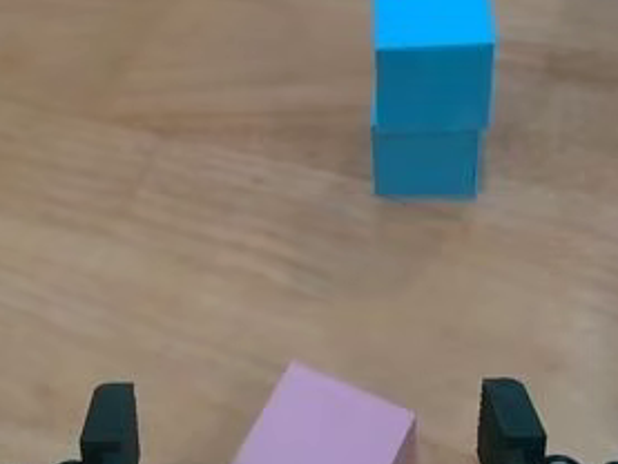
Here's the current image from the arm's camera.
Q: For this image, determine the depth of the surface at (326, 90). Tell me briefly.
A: Around 298 mm.
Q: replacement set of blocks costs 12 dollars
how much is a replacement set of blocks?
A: 12 dollars
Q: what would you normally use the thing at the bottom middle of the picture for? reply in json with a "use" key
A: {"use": "stacking and building"}
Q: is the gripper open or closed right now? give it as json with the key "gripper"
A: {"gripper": "open"}
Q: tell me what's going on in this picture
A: two blue blocks are stacked on a wooden surface near the top of the view. a pink block sits at the bottom between two dark gripper fingers, which are spread apart.
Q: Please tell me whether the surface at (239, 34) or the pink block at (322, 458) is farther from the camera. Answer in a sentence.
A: I'd go with the surface at (239, 34).
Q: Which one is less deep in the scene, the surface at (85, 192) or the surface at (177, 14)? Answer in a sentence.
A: The surface at (85, 192) sits closer.
